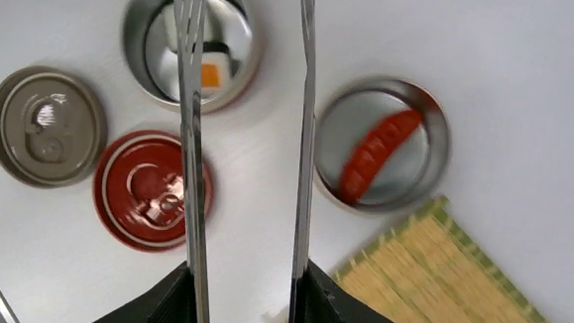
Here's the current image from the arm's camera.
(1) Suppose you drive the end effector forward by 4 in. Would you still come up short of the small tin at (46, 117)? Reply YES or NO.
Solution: YES
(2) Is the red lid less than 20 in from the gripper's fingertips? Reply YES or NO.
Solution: YES
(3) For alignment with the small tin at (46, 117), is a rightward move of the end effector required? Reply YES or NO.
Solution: NO
